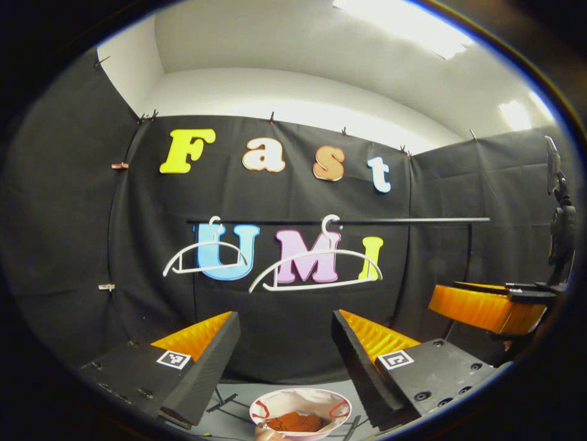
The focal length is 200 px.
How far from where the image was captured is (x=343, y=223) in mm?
454

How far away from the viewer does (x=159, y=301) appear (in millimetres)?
770

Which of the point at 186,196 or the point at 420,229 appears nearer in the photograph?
the point at 186,196

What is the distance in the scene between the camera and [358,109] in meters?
1.557

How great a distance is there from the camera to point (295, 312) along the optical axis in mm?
922

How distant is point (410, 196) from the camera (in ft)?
3.457

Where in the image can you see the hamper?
(301, 401)

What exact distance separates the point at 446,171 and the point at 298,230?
39.01 inches

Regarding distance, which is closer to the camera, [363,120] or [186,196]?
[186,196]

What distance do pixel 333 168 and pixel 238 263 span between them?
80.9cm

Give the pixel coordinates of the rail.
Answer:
(397, 220)

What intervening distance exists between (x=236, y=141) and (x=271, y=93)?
79.6cm

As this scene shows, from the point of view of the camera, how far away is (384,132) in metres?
1.524

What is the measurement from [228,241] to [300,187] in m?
0.503

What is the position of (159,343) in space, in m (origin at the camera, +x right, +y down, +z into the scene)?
(-0.072, 0.075, 0.067)

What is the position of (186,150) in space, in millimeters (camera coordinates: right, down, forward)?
(-617, -464, 949)

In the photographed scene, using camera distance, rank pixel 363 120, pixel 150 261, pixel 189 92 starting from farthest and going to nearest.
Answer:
pixel 363 120 → pixel 189 92 → pixel 150 261

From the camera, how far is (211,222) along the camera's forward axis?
2.022ft

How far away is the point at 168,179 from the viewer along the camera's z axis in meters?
0.894
